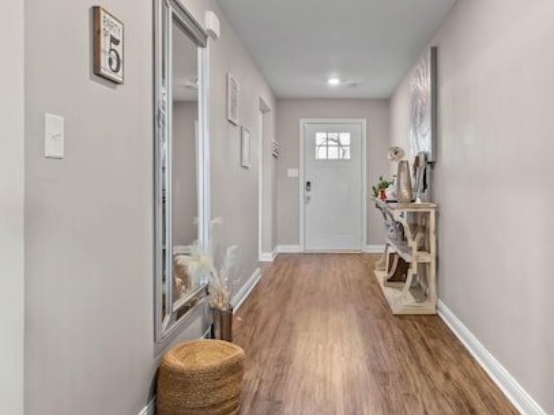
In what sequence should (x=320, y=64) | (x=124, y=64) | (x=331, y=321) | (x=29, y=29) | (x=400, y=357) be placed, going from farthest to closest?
(x=320, y=64), (x=331, y=321), (x=400, y=357), (x=124, y=64), (x=29, y=29)

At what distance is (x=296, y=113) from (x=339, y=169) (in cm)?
103

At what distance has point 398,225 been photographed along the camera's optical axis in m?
4.24

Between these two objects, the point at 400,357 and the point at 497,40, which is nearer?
the point at 497,40

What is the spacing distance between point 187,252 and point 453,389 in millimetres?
1499

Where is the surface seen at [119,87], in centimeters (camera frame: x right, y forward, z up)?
(-56, 167, 43)

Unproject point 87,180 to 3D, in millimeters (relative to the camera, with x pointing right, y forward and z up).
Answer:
(-586, 1496, 90)

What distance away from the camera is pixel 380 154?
639 cm

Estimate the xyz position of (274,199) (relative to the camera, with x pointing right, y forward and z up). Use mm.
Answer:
(-17, 6405, 124)

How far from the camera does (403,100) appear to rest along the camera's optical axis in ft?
16.5

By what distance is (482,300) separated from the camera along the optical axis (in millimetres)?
2480

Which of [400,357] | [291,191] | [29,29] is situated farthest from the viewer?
[291,191]

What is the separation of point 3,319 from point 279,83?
4.84 meters

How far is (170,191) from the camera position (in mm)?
2164

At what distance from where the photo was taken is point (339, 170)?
6497 mm

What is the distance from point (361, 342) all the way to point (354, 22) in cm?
230

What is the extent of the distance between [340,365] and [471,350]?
81 cm

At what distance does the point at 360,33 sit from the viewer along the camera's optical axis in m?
3.53

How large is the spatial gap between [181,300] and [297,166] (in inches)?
173

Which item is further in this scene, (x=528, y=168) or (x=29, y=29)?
(x=528, y=168)

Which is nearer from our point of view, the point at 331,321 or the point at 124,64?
the point at 124,64

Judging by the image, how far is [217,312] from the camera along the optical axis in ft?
8.41

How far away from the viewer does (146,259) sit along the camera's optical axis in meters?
1.93
